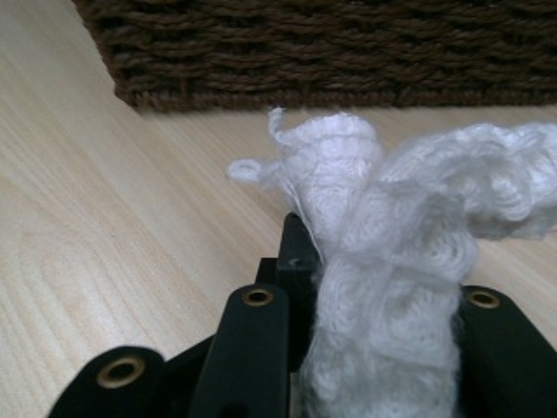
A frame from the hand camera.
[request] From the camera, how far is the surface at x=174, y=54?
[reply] around 6.2 inches
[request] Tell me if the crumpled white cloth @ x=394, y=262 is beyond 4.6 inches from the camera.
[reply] no
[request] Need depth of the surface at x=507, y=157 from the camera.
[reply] around 2.5 inches
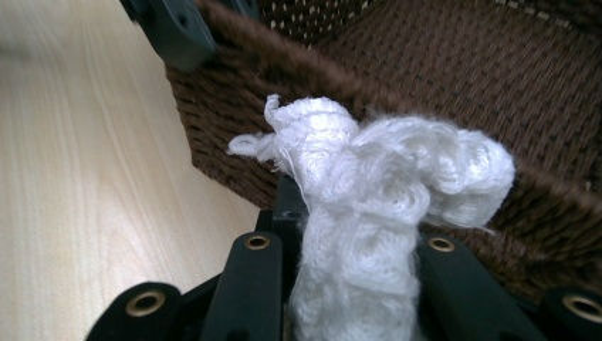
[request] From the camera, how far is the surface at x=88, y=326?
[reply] around 5.9 inches
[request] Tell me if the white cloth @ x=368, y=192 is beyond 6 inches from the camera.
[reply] no
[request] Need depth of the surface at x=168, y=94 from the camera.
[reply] around 9.5 inches
